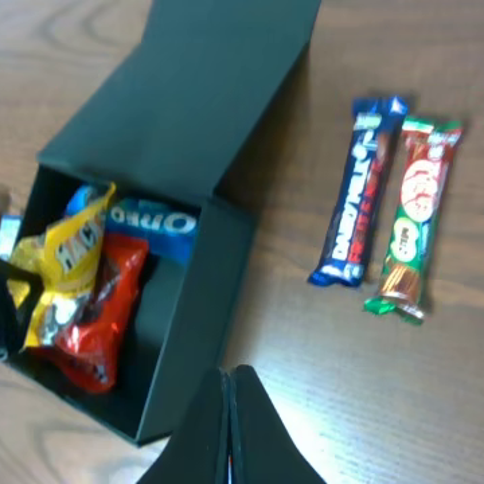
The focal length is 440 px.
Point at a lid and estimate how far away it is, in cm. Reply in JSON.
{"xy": [156, 133], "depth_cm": 36.2}
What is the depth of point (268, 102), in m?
0.337
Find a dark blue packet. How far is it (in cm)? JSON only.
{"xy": [378, 112], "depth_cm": 31.9}
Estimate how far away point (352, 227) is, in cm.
31.1
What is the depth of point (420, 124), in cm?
30.7
